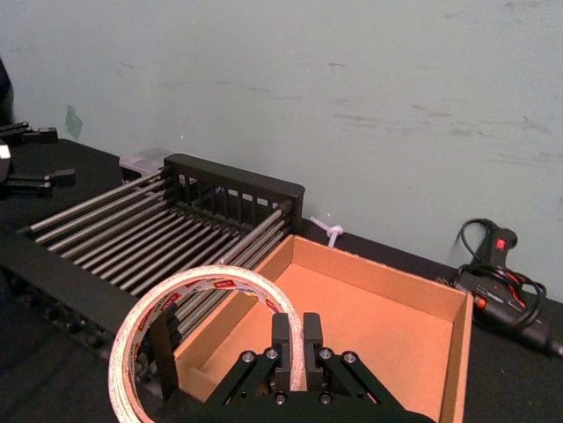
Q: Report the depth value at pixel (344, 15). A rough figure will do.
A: 39 cm.
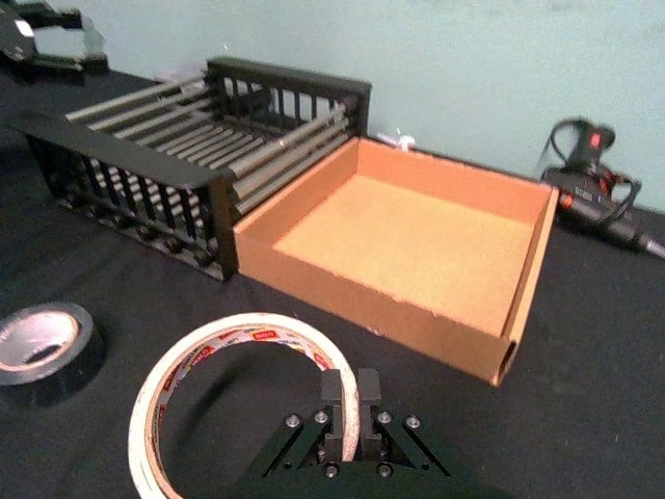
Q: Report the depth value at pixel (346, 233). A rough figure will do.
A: 36 cm.
